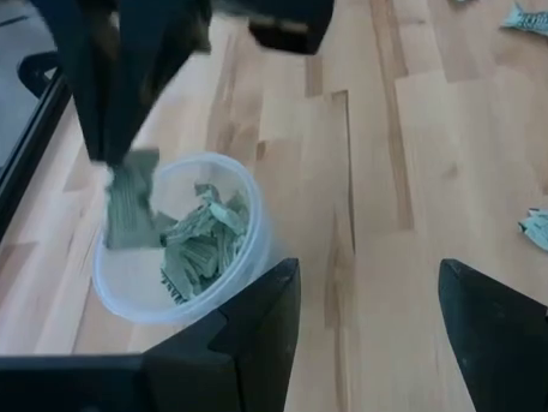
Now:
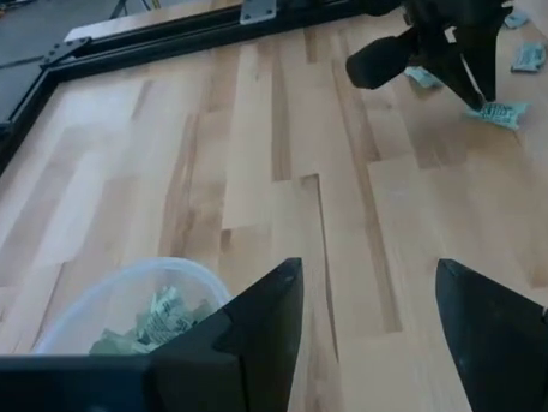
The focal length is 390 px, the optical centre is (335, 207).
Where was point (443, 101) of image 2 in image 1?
[479, 12]
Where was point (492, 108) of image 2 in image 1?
[533, 17]
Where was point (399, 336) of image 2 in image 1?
[412, 234]
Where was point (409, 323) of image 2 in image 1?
[421, 223]
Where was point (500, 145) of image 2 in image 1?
[532, 58]
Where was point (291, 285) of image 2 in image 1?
on the gripper
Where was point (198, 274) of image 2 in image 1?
[230, 166]
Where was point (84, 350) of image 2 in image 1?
[143, 227]
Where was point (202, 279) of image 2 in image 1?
[233, 169]
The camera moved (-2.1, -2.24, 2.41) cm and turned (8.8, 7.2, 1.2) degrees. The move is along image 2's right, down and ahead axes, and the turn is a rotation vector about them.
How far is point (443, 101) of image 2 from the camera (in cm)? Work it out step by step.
Match in image 1: (479, 12)
Lens distortion: small
With the camera's turn undone = (479, 12) rotated by (-8.8, -7.2, -1.2) degrees = (416, 85)
Parallax in x = 416 − 443 = -27 px
Pixels from centre = 416 − 335 = 81 px
Depth = (focal length × move right − pixels from centre × move ahead) ÷ parallax = (390 × (-2.1) − 81 × 2.41) ÷ (-27) = (-819 − 195.21) ÷ (-27) = -1014.21 ÷ (-27) = 37.6 cm
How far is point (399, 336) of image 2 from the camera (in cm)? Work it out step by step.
Match in image 1: (412, 234)
Lens distortion: small
With the camera's turn undone = (412, 234) rotated by (-8.8, -7.2, -1.2) degrees = (364, 293)
Parallax in y = 293 − 336 = -43 px
Pixels from centre = 293 − 207 = 86 px
Depth = (focal length × move down − pixels from centre × move ahead) ÷ parallax = (390 × (-2.24) − 86 × 2.41) ÷ (-43) = (-873.6 − 207.26) ÷ (-43) = -1080.86 ÷ (-43) = 25.1 cm
